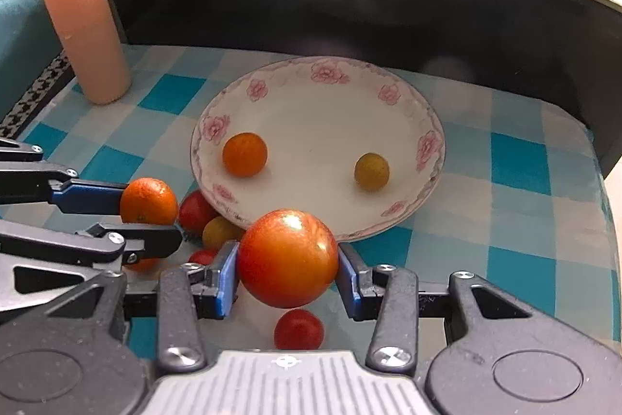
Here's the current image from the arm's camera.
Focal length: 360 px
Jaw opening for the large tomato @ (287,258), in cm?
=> 3.6 cm.
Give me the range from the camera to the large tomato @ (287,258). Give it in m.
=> 0.118 m.
